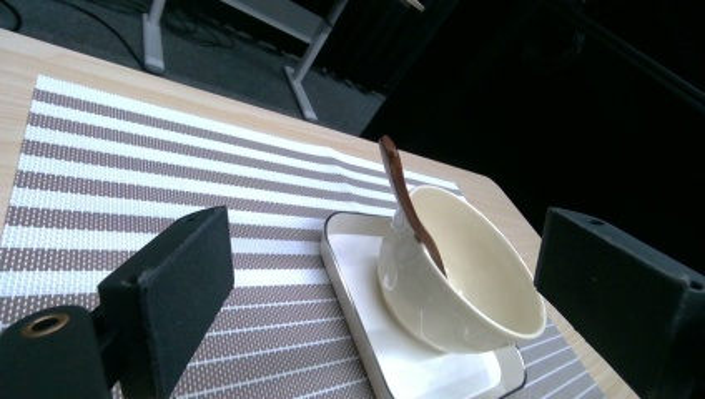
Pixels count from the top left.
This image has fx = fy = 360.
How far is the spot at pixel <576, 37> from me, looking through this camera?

Depth: 133.2 cm.

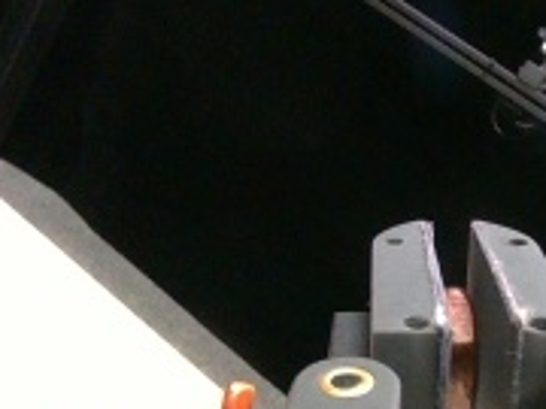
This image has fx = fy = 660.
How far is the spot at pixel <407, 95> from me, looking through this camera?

Depth: 130.4 cm.

